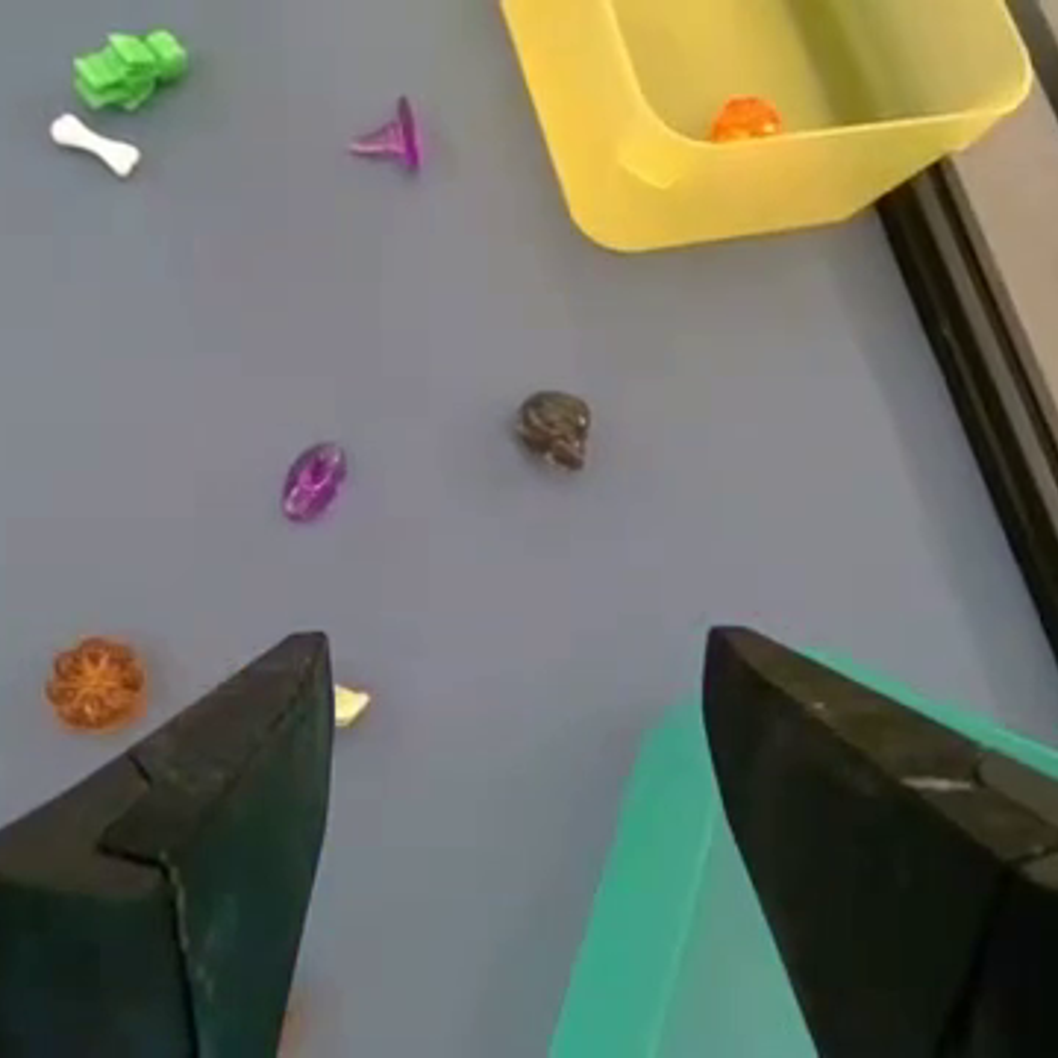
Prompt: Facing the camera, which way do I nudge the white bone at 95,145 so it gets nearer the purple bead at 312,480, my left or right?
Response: Left.

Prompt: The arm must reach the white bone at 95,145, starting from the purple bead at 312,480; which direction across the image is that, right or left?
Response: Left.

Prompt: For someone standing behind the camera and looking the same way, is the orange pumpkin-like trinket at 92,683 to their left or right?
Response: Left.

